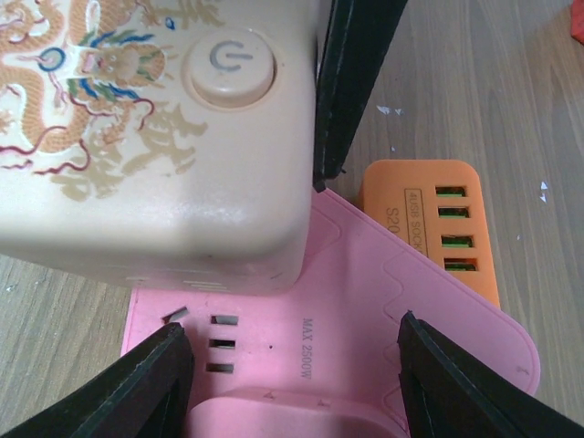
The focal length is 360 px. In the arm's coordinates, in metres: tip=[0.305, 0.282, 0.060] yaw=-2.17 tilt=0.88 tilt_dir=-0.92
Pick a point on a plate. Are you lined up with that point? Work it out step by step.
Plate: pixel (365, 301)
Where the gripper would land, going straight down: (295, 343)
Error right in the picture ≈ 0.018 m
Error up in the picture ≈ 0.010 m
Picture right, in the arm's axes = (cos(yaw), sin(yaw)) = (cos(-2.17), sin(-2.17)) = (-0.564, -0.826)
Picture up, in the arm's axes = (-sin(yaw), cos(yaw)) = (0.826, -0.564)
Move = error right × picture right + error up × picture up = 0.018 × (-0.564, -0.826) + 0.010 × (0.826, -0.564) = (-0.002, -0.021) m
Goal = tip + move = (0.305, 0.282) + (-0.002, -0.021) = (0.303, 0.261) m
Length of the move = √((-0.002)² + (-0.021)²) = 0.021 m
Lined up (within 0.02 m)? 0.021 ≥ 0.02, so no
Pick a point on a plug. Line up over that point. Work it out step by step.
Plug: pixel (292, 420)
Where the gripper would land, going straight down: (295, 343)
Error right in the picture ≈ -0.007 m
Error up in the picture ≈ -0.017 m
Picture right, in the arm's axes = (cos(yaw), sin(yaw)) = (cos(-2.17), sin(-2.17)) = (-0.564, -0.826)
Picture up, in the arm's axes = (-sin(yaw), cos(yaw)) = (0.826, -0.564)
Move = error right × picture right + error up × picture up = -0.007 × (-0.564, -0.826) + (-0.017) × (0.826, -0.564) = (-0.010, 0.015) m
Goal = tip + move = (0.305, 0.282) + (-0.010, 0.015) = (0.295, 0.297) m
Length of the move = √((-0.010)² + 0.015²) = 0.018 m
Lined up already (within 0.02 m)? 0.018 < 0.02, so yes
